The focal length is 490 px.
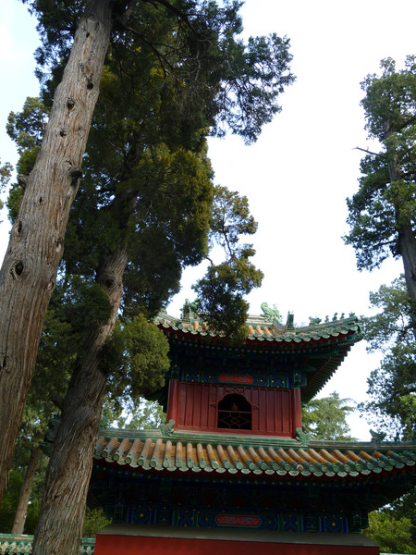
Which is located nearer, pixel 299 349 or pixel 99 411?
pixel 99 411

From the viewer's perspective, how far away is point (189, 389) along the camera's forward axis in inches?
365

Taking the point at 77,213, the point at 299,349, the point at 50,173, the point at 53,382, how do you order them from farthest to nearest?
the point at 299,349 > the point at 77,213 > the point at 53,382 > the point at 50,173

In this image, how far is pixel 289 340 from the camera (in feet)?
29.1

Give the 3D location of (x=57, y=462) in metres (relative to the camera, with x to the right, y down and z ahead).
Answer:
(-1.83, 2.24, 6.03)

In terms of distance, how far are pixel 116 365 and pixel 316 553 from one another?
421 centimetres

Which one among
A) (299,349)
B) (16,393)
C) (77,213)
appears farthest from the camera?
(299,349)

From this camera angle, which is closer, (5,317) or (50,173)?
(5,317)

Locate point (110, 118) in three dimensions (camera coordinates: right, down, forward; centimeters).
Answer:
(-158, -256, 795)

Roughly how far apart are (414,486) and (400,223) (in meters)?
5.57

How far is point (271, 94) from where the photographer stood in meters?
7.79

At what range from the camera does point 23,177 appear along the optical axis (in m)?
5.29

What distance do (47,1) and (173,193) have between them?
3250mm

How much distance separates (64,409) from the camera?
6411mm

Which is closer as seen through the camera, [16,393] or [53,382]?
[16,393]

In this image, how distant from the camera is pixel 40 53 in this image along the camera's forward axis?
7.95m

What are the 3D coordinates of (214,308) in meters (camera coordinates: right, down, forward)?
(0.12, 0.52, 8.24)

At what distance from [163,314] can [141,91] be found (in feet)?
12.9

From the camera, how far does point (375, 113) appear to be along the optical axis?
41.1ft

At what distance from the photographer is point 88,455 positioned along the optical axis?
20.5 ft

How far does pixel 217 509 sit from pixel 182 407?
192 centimetres

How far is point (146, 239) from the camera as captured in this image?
7.90m

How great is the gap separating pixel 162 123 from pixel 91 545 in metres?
7.65
